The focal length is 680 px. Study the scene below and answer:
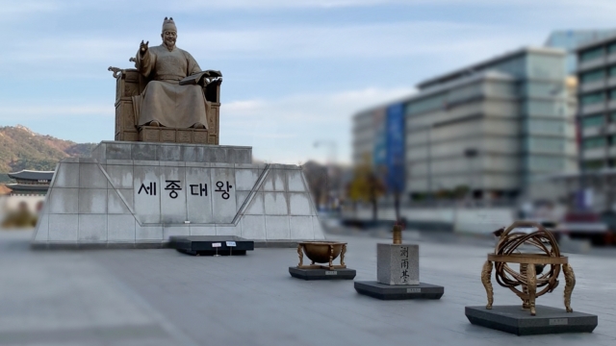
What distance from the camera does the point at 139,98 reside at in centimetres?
1540

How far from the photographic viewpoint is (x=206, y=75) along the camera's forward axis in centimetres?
1570

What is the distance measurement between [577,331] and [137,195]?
35.1 feet

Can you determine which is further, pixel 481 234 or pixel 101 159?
pixel 101 159

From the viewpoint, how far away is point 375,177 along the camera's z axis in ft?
24.7

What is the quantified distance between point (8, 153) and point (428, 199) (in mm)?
24805

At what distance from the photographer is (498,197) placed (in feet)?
14.6

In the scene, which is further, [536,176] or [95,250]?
[95,250]

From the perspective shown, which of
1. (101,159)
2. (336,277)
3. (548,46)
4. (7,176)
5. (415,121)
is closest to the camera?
(548,46)

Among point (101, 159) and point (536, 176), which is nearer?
point (536, 176)

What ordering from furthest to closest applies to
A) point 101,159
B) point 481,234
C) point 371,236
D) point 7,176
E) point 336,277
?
point 7,176, point 371,236, point 101,159, point 481,234, point 336,277

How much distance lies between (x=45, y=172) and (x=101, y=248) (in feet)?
64.5

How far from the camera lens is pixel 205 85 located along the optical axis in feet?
52.9

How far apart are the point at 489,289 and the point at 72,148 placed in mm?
19758

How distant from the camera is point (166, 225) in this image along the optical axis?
14289 millimetres

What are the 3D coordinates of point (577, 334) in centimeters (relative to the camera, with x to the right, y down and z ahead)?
(216, 130, 541)

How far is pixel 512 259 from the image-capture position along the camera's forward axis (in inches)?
214

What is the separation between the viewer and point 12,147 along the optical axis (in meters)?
27.4

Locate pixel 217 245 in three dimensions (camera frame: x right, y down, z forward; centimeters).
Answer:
(-167, 134, 1246)

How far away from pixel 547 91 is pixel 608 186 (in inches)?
129

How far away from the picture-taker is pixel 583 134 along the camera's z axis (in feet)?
16.0

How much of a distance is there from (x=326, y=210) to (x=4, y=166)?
13978 mm

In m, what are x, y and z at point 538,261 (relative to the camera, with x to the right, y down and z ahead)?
(1.81, 0.70, 5.33)
